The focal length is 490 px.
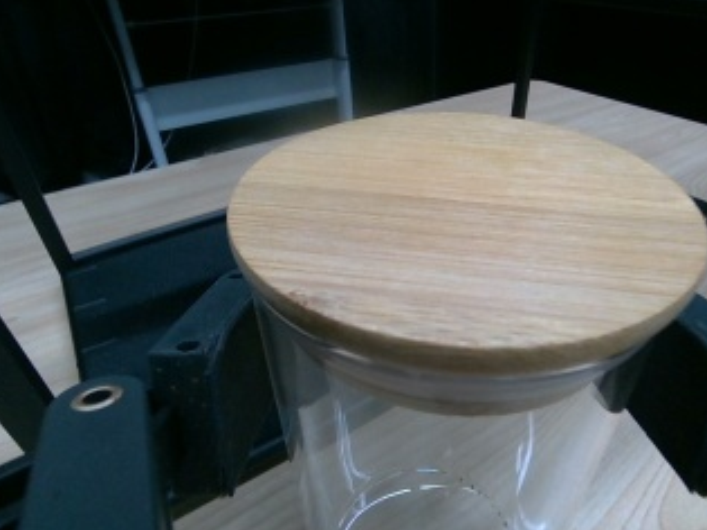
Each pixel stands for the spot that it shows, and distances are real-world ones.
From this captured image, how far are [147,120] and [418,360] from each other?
186.0 centimetres

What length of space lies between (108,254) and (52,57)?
1.828 metres

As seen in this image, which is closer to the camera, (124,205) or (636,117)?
(124,205)

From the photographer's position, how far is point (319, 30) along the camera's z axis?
206.8cm

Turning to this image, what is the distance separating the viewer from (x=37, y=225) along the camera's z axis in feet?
0.958

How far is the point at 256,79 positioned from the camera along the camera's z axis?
5.984ft

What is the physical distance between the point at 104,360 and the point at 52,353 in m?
0.050

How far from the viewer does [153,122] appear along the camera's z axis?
171.4 cm

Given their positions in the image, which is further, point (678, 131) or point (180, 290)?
point (678, 131)

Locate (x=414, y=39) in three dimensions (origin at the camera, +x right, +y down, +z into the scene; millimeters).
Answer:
(289, -1063, 2274)

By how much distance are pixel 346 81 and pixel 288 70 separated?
8.97 inches

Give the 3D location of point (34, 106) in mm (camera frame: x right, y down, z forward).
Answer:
(-1116, -558, 1794)

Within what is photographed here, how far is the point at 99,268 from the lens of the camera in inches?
12.18

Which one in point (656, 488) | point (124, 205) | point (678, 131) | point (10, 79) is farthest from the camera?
point (10, 79)

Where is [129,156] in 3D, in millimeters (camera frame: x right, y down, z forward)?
(-895, -438, 2024)

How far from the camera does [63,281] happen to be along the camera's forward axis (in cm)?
30.1

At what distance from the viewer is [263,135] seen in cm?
226.6

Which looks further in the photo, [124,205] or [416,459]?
[124,205]

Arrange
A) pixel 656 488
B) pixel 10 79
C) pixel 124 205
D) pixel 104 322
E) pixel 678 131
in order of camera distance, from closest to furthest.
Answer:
pixel 656 488 < pixel 104 322 < pixel 124 205 < pixel 678 131 < pixel 10 79

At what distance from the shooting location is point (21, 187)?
0.279 m

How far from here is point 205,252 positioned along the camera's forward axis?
316 millimetres

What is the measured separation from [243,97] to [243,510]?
1.824 meters
